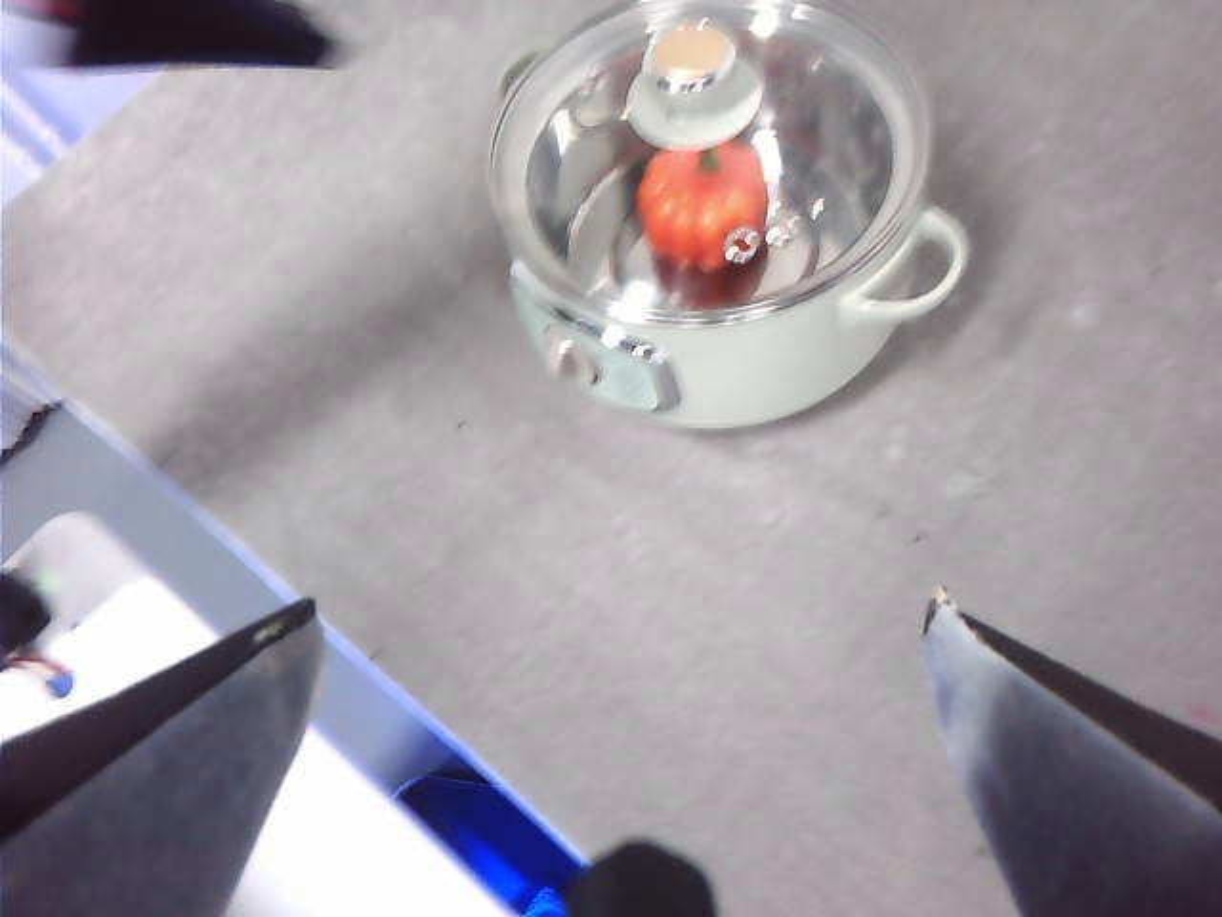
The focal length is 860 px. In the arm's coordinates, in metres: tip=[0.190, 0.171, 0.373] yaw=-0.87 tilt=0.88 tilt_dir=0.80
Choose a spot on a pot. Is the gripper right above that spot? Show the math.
Pot: pixel (764, 362)
Going straight down, the gripper lands at: (700, 838)
Offset right in the picture ≈ 0.045 m
Offset up in the picture ≈ 0.224 m
Picture right, in the arm's axes = (cos(yaw), sin(yaw)) = (cos(-0.87), sin(-0.87)) = (0.645, -0.764)
Picture up, in the arm's axes = (-sin(yaw), cos(yaw)) = (0.764, 0.645)
Move = offset right × picture right + offset up × picture up = 0.045 × (0.645, -0.764) + 0.224 × (0.764, 0.645) = (0.200, 0.110) m
Target = tip + move = (0.190, 0.171) + (0.200, 0.110) = (0.390, 0.281) m
Length of the move = √(0.200² + 0.110²) = 0.228 m
Lined up (within 0.02 m)? 0.228 ≥ 0.02, so no
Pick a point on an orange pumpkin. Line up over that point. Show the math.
Orange pumpkin: pixel (703, 209)
Going straight down, the gripper lands at: (700, 838)
Offset right in the picture ≈ 0.017 m
Offset up in the picture ≈ 0.321 m
Picture right, in the arm's axes = (cos(yaw), sin(yaw)) = (cos(-0.87), sin(-0.87)) = (0.645, -0.764)
Picture up, in the arm's axes = (-sin(yaw), cos(yaw)) = (0.764, 0.645)
Move = offset right × picture right + offset up × picture up = 0.017 × (0.645, -0.764) + 0.321 × (0.764, 0.645) = (0.256, 0.194) m
Target = tip + move = (0.190, 0.171) + (0.256, 0.194) = (0.446, 0.365) m
Length of the move = √(0.256² + 0.194²) = 0.321 m
Already lined up (within 0.02 m)? 0.321 ≥ 0.02, so no
